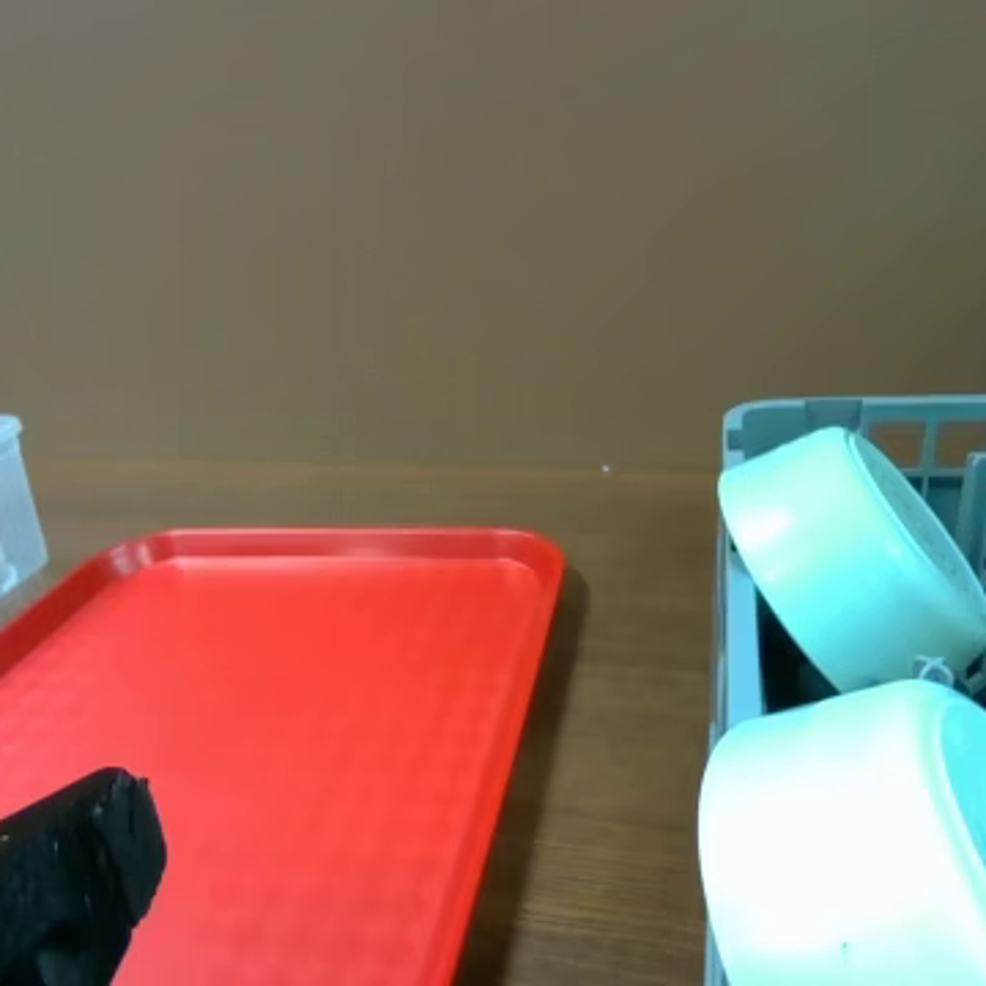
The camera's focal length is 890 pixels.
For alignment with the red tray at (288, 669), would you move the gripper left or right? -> Left
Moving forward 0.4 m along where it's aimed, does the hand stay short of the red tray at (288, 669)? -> No
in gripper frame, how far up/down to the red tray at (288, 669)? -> Down: 0.195 m
